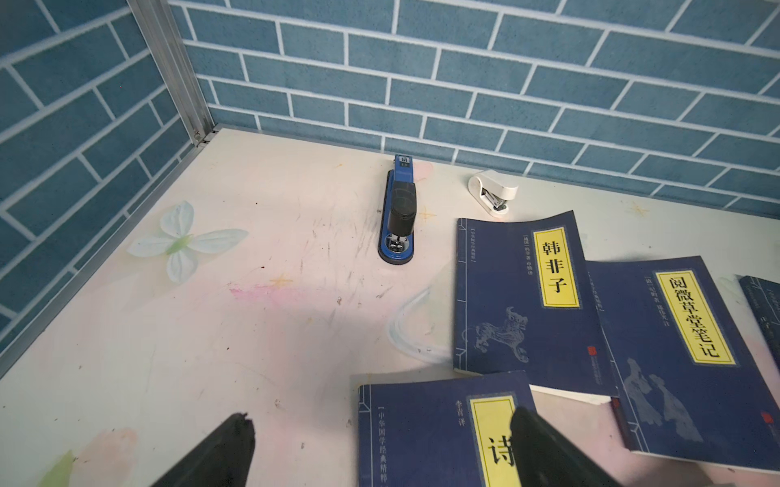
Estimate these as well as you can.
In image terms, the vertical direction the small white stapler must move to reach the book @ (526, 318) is down.
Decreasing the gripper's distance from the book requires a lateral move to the right.
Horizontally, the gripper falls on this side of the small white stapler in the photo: left
